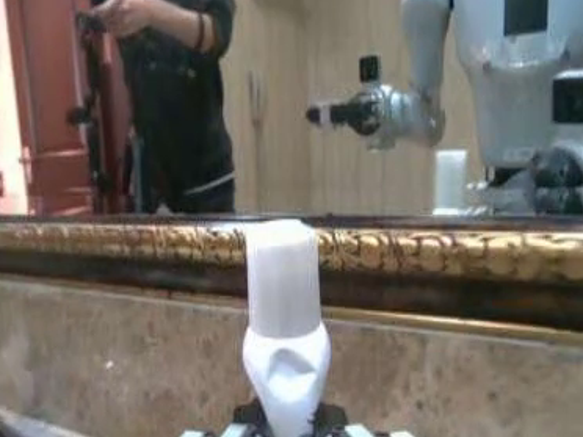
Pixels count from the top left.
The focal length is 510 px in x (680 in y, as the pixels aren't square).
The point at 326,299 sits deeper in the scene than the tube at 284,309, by 17.5 centimetres.
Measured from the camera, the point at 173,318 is 43.9 centimetres away.
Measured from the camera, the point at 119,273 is 45.9 centimetres away.
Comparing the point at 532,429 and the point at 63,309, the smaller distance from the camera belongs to the point at 532,429.
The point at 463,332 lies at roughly 33.0 centimetres from the camera.
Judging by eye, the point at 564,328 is 30.5 centimetres from the camera.
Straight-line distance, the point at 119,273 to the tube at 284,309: 30.6 centimetres.
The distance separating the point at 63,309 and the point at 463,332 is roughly 38.4 centimetres.
